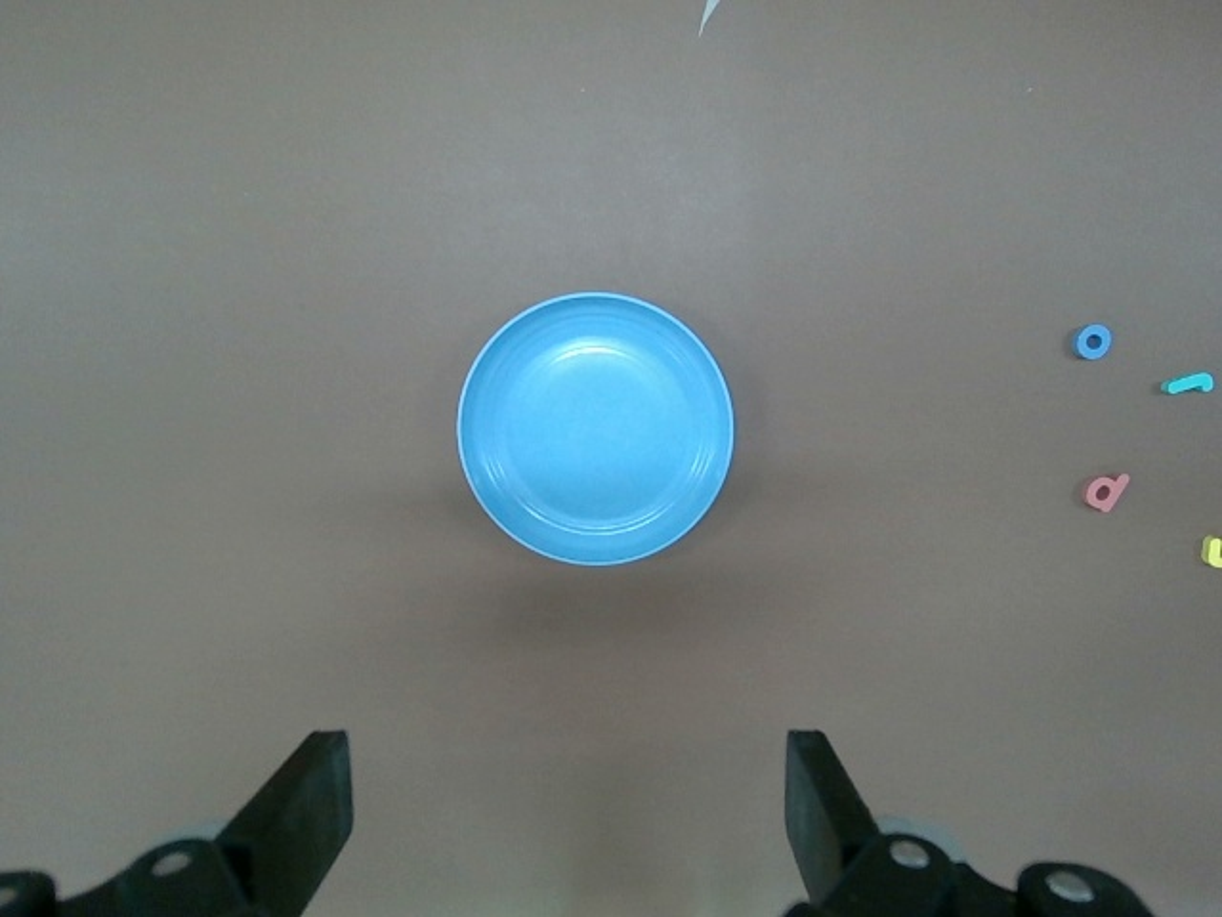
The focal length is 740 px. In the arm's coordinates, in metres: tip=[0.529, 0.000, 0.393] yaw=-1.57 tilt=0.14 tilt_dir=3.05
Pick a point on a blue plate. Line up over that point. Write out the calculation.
Blue plate: pixel (596, 415)
Spot straight below the gripper: (609, 434)
Error right in the image: about -0.009 m
Error up in the image: about 0.014 m
Image right, in the arm's axes = (cos(yaw), sin(yaw)) = (cos(-1.57), sin(-1.57)) = (0.001, -1.000)
Image up, in the arm's axes = (-sin(yaw), cos(yaw)) = (1.000, 0.001)
Move = error right * image right + error up * image up = -0.009 * (0.001, -1.000) + 0.014 * (1.000, 0.001) = (0.014, 0.009) m
New position = tip + move = (0.529, 0.000) + (0.014, 0.009) = (0.543, 0.009) m
Distance to move = sqrt(0.014^2 + 0.009^2) = 0.017 m
Lined up before the move (within 0.02 m)? 0.017 < 0.02, so yes
